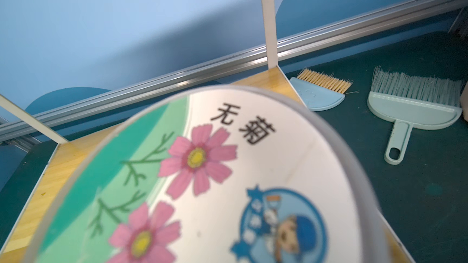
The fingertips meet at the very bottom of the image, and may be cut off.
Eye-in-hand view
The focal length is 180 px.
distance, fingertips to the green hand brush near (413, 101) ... 0.400 m
